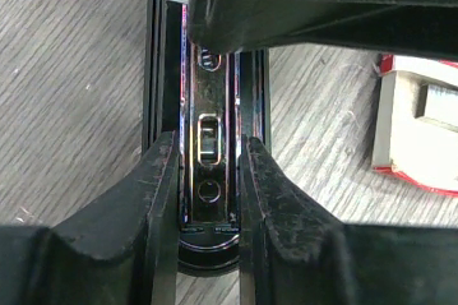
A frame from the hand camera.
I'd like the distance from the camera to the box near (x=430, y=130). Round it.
7 in
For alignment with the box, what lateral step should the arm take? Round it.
3 in to the right
